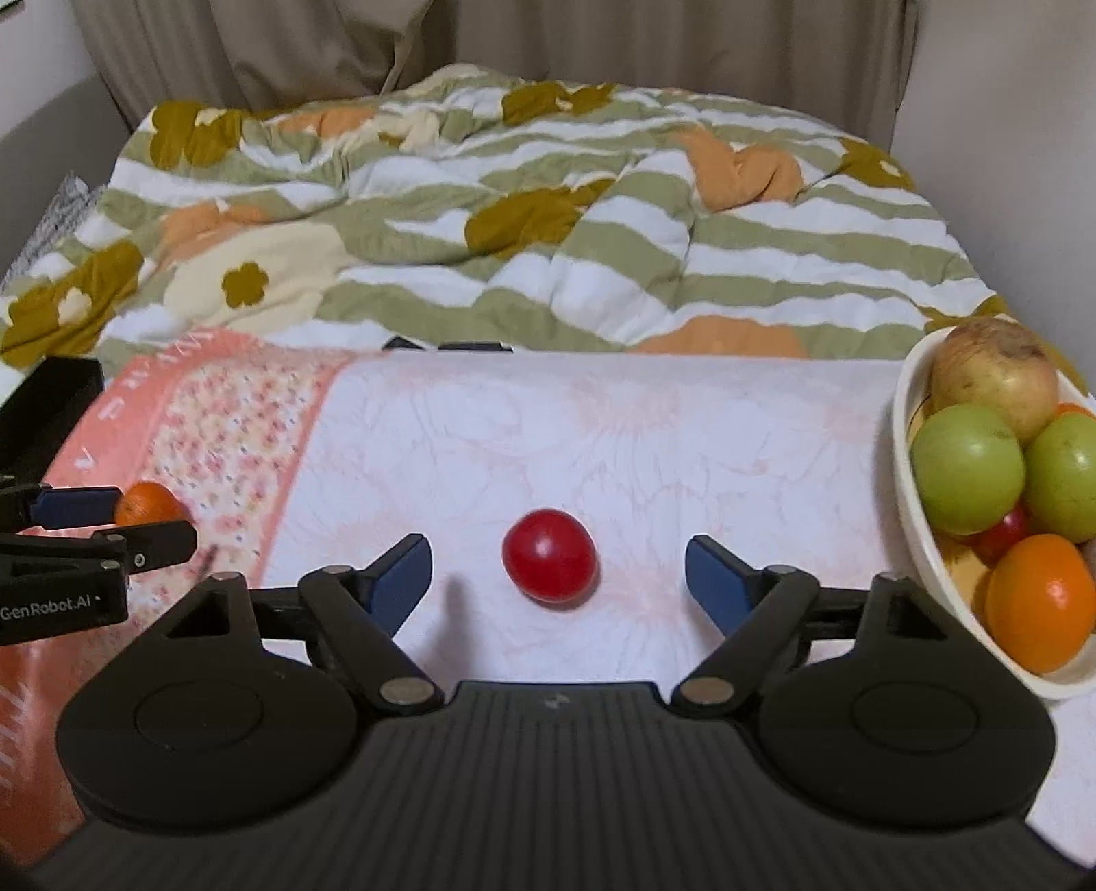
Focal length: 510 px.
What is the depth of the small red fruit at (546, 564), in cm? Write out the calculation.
True size ≈ 3.1 cm
Edges: (517, 588), (588, 531)
Size in pixels = √((588 − 517)² + (588 − 531)²) = 91 px
Depth = focal length × true size ÷ size in pixels = 510 × 3.1 ÷ 91 = 17.4 cm
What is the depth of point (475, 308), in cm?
47.5
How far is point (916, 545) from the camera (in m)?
0.15
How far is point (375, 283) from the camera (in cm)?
56.5
